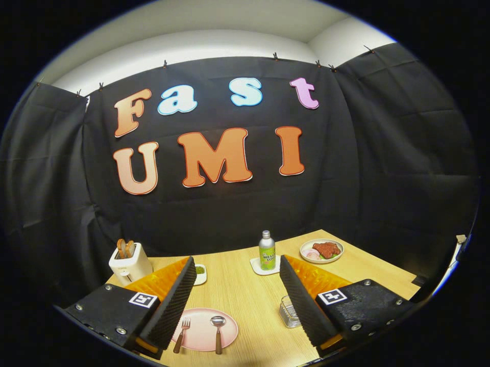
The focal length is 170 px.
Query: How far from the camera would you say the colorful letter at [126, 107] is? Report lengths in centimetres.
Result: 75 cm
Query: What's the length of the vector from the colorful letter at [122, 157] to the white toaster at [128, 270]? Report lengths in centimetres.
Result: 70 cm
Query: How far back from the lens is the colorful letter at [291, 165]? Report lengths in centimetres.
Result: 89 cm
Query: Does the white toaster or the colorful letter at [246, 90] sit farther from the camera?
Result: the colorful letter
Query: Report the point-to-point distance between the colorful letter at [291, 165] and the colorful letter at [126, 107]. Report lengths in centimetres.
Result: 109 cm
